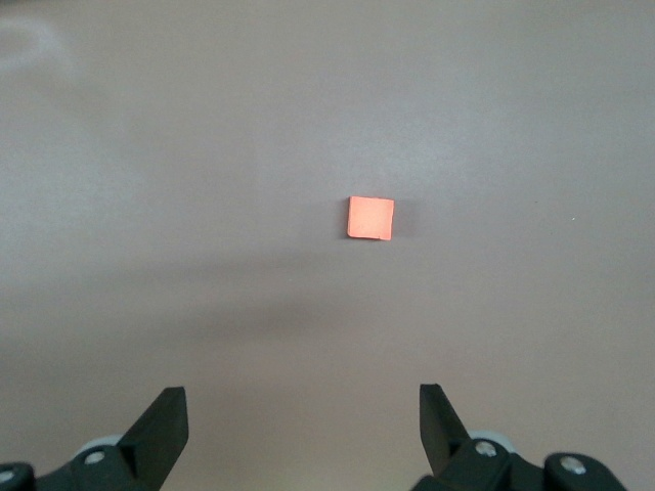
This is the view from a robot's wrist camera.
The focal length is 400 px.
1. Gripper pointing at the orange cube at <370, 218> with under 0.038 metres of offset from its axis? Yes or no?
no
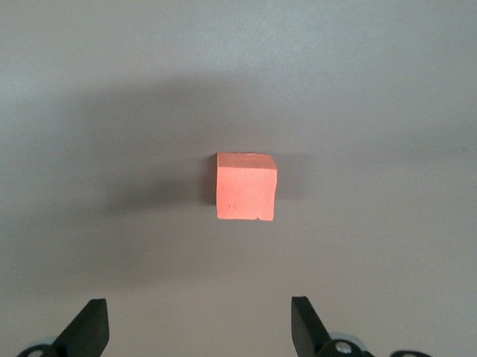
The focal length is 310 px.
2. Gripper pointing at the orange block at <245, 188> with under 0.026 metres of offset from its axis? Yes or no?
no
